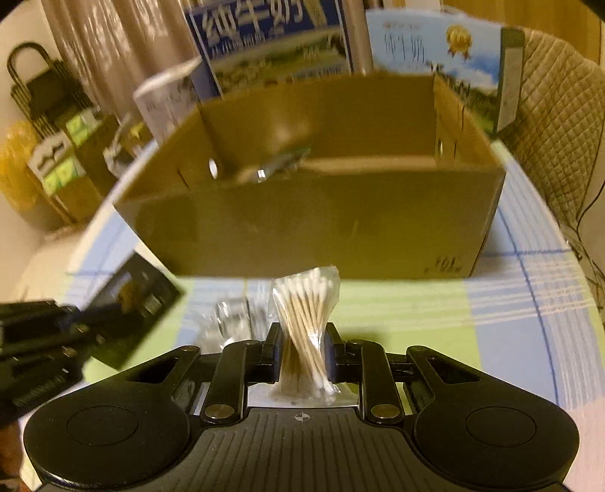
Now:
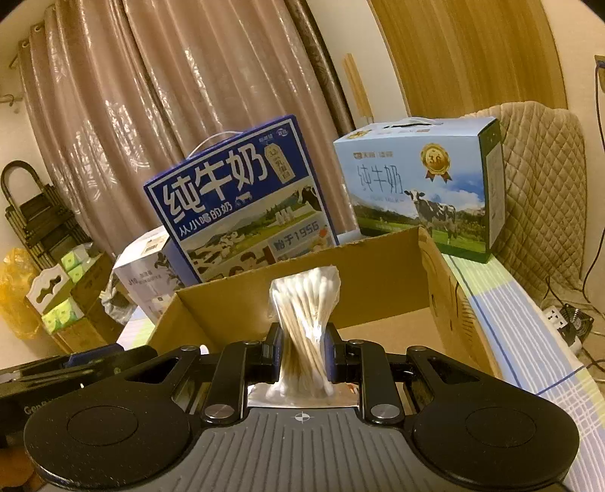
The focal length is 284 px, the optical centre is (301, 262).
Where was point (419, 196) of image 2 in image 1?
[438, 67]
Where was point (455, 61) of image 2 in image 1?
out of view
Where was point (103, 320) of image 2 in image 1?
[105, 176]
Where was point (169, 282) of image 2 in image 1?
[188, 105]
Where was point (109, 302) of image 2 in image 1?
[112, 159]
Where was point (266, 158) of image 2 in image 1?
[303, 1]
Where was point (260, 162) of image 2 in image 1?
[298, 6]
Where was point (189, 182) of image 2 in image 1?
[229, 13]
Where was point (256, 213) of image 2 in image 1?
[286, 48]
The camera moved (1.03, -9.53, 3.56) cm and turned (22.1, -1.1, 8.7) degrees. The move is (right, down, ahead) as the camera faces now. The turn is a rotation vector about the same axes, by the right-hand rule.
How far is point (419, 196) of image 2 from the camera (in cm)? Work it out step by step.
In image 1: (438, 67)
Lens distortion: too large to triangulate
Estimated depth ≈ 40.6 cm
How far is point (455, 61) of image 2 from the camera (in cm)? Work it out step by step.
In image 1: out of view, so can't triangulate
Estimated depth ≈ 40.1 cm
